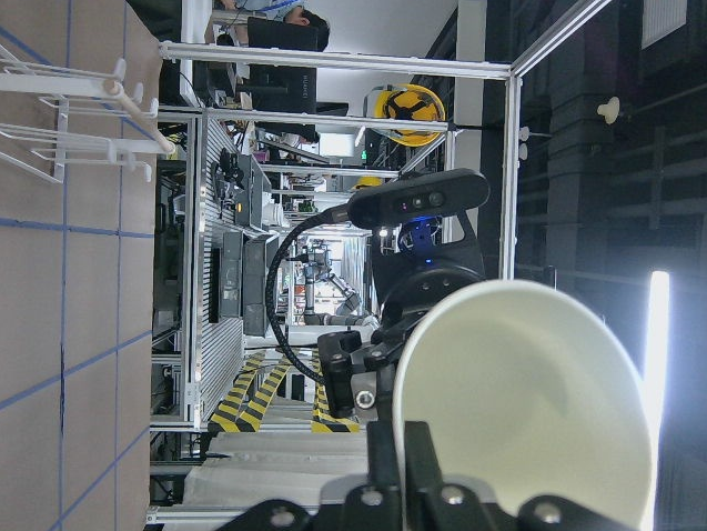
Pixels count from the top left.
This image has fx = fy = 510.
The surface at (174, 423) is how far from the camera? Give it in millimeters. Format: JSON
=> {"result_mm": 1897}
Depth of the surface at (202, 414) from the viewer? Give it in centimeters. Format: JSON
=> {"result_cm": 198.1}
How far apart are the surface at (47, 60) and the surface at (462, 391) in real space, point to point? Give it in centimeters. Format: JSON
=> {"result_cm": 82.0}
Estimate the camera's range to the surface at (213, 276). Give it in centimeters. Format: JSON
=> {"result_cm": 209.3}
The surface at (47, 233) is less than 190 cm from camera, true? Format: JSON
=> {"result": true}
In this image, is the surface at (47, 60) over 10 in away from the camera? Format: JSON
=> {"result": true}
